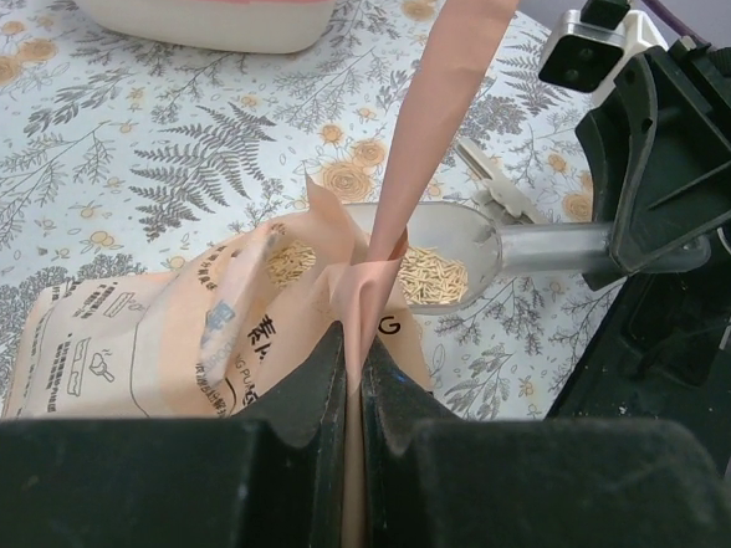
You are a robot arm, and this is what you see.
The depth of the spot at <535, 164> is 47.0 centimetres.
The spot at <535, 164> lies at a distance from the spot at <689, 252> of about 23.9 centimetres.
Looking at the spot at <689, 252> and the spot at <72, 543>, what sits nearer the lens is the spot at <72, 543>.
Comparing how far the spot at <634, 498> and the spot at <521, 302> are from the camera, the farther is the spot at <521, 302>.
